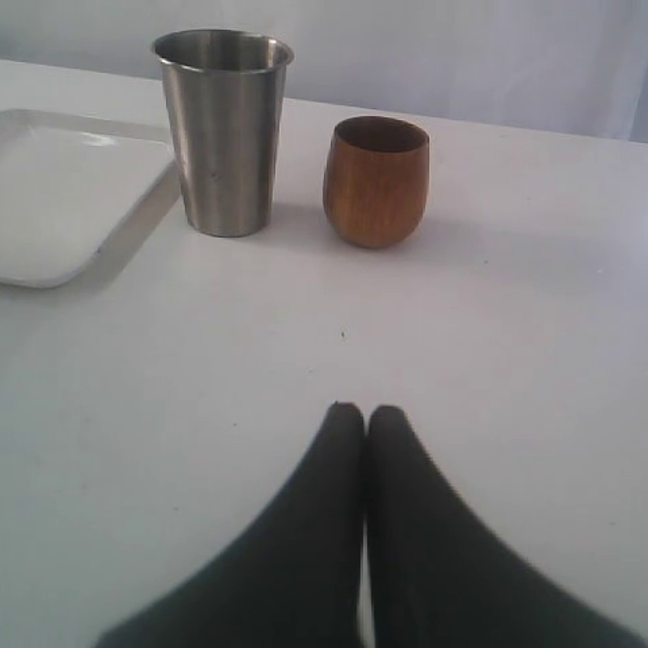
Looking at the brown cup at <377, 176>, how wide is it? Answer: ~74 millimeters
The white tray at <31, 188> and the brown cup at <377, 176>: distance? Answer: ~279 millimeters
